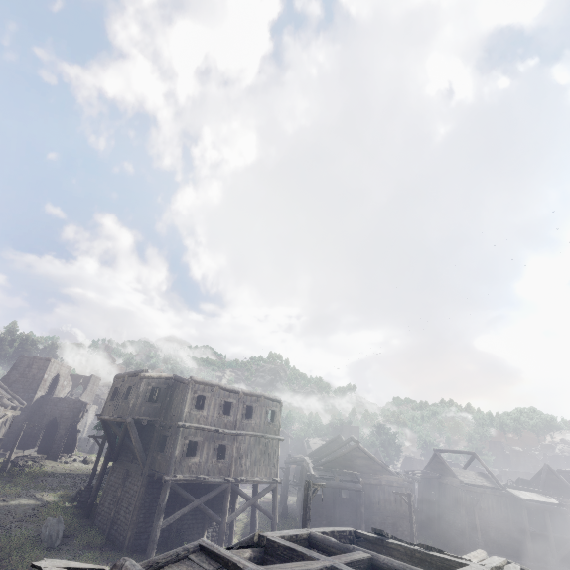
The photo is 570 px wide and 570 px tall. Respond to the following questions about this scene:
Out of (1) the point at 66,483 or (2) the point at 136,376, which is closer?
(2) the point at 136,376

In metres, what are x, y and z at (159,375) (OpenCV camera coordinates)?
(-8.85, 6.55, 22.17)

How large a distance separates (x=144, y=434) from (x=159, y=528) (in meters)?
6.03

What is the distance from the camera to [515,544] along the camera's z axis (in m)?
34.4

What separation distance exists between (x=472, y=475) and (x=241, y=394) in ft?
104

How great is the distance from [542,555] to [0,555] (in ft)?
153

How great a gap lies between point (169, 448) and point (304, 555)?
13.4m

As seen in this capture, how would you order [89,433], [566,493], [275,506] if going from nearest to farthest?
[275,506]
[566,493]
[89,433]

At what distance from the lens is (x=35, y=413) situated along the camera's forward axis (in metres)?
39.8

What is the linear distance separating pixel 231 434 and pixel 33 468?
1056 inches

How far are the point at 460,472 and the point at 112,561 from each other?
3719 centimetres

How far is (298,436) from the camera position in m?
66.0

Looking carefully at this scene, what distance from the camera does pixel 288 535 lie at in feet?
35.0

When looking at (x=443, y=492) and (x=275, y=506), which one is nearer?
(x=275, y=506)

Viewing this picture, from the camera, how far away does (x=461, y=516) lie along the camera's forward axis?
1379 inches

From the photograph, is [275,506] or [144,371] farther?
[275,506]

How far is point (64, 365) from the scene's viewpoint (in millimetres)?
44878

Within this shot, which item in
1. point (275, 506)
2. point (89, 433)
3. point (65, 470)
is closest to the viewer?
point (275, 506)

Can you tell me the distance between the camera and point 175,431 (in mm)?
19907

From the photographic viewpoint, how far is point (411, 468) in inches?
2884

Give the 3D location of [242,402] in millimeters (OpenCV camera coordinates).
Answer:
(-3249, 9083, 24157)

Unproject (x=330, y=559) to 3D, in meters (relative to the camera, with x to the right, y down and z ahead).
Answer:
(1.19, 7.47, 8.80)

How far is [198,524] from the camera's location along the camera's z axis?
70.3 feet
